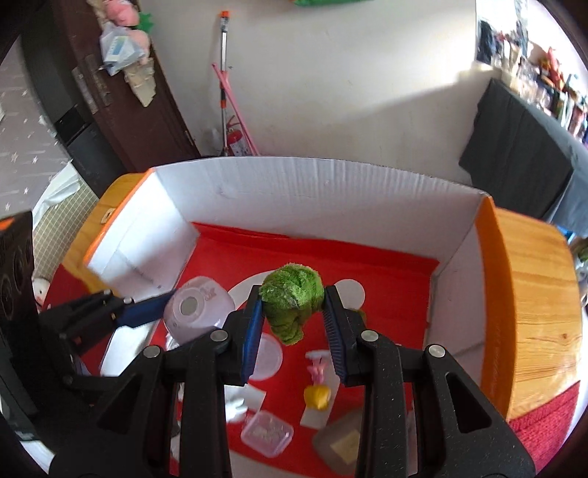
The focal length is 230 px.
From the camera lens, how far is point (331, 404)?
138 mm

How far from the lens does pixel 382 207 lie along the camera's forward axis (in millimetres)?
144

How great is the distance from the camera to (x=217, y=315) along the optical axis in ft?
0.423

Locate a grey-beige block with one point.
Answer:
(342, 441)

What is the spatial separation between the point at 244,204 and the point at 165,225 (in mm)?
107

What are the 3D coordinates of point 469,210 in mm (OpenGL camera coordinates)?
(116, 20, -112)

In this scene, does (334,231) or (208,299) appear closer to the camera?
(208,299)

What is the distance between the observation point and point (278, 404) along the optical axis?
0.477 ft

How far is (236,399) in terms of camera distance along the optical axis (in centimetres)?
14.6

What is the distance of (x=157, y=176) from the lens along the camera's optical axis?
19.2 cm

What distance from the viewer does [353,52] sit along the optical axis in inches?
25.57

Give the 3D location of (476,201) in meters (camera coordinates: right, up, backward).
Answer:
(0.117, 0.025, -0.104)

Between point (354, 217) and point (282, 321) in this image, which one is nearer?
point (282, 321)

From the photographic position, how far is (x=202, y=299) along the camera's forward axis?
12.8 centimetres

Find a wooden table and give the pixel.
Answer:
(540, 294)

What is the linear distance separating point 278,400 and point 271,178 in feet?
0.559

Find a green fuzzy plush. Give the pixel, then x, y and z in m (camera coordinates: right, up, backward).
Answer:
(292, 298), at (0.002, -0.027, -0.104)

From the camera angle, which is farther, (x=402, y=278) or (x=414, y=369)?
(x=402, y=278)

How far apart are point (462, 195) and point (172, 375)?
17.1 centimetres

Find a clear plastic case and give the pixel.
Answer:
[266, 434]

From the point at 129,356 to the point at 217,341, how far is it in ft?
0.681
